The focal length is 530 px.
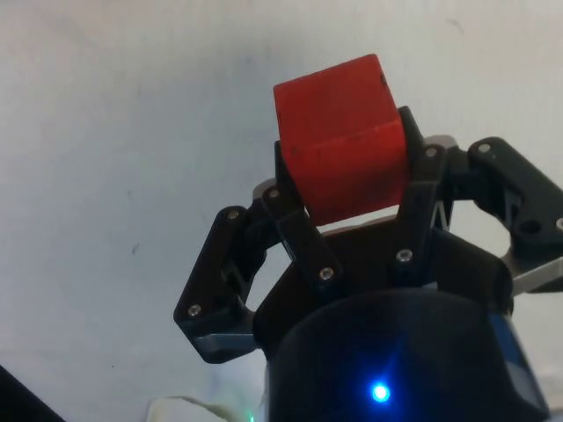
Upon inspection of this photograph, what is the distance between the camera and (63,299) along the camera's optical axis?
21.94 inches

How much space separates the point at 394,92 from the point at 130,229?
26.2 cm

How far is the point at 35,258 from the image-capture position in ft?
1.681

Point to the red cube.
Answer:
(342,135)

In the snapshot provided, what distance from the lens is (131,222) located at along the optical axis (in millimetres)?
487

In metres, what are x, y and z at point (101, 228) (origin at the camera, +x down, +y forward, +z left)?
(0.007, 0.489, 0.165)

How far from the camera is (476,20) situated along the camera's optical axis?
0.372 metres

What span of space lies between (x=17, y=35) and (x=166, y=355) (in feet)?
1.312

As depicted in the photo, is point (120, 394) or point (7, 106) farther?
point (120, 394)

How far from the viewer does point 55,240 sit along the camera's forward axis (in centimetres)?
49.7

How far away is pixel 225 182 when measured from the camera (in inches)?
18.07

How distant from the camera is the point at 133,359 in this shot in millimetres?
641

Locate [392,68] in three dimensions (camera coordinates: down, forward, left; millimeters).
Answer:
(-112, 394, -80)

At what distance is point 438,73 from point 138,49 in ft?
0.712

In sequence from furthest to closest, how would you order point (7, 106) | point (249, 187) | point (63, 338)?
point (63, 338)
point (249, 187)
point (7, 106)

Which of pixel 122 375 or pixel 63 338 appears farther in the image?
pixel 122 375

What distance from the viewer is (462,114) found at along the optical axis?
42.5 cm

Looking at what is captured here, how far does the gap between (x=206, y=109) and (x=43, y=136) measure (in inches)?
5.08
